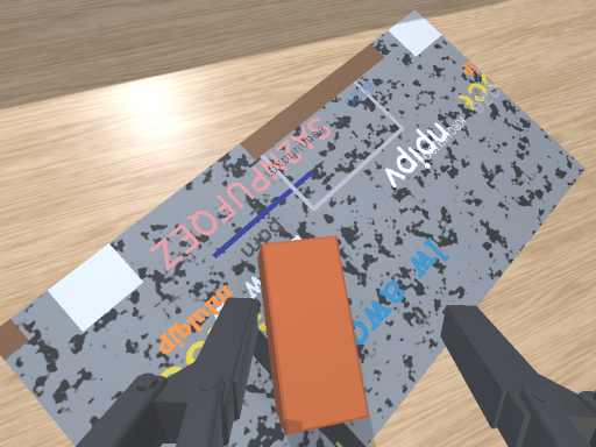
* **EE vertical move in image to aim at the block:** Down.
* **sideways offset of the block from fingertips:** Left 1.4 cm.
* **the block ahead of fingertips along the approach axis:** 4.8 cm.
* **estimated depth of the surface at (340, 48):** 30.5 cm.
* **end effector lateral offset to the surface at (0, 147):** Left 22.1 cm.
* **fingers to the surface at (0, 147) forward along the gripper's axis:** 12.7 cm.
